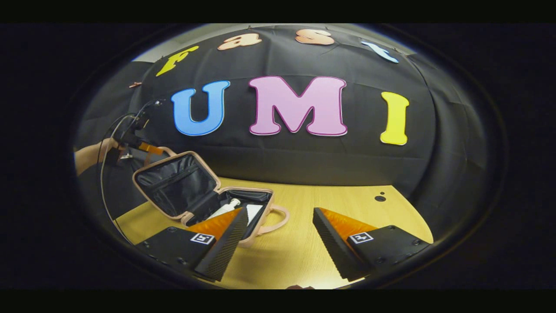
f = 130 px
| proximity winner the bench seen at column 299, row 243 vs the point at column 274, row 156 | the bench seen at column 299, row 243 |
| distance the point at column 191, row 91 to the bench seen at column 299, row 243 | 84cm |
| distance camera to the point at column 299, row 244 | 31cm |
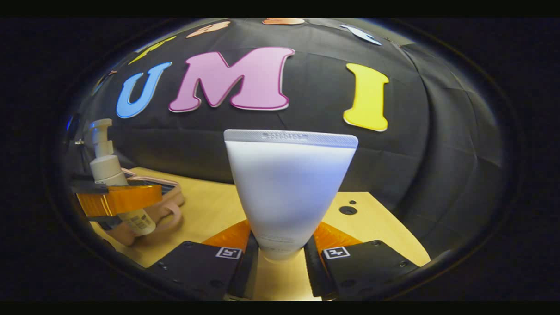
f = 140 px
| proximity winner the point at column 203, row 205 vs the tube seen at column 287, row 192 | the tube seen at column 287, row 192 |
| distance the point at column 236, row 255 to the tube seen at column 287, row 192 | 5cm |
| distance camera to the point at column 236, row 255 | 6cm |
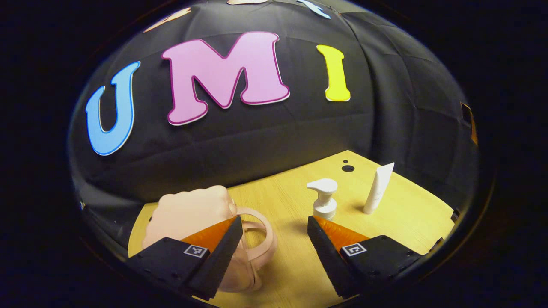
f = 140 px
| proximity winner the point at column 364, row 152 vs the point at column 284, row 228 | the point at column 284, row 228 |
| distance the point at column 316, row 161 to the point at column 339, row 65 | 52cm |
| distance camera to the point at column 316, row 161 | 63cm |
